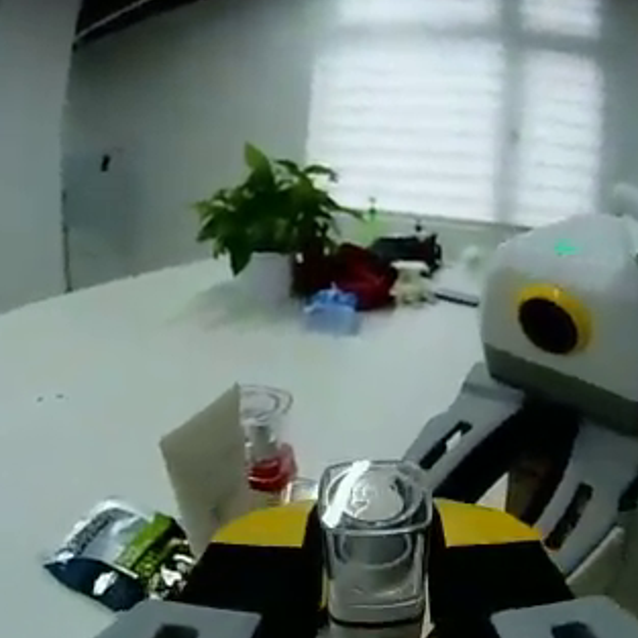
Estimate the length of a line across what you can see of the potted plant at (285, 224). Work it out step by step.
Real span ≈ 27.2 cm
Endpoints: (238, 185), (323, 256)
Span in the image = √((323 − 238)² + (256 − 185)²) = 111 px
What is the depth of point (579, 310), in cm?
12.1
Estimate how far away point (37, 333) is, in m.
0.723
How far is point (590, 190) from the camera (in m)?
1.972
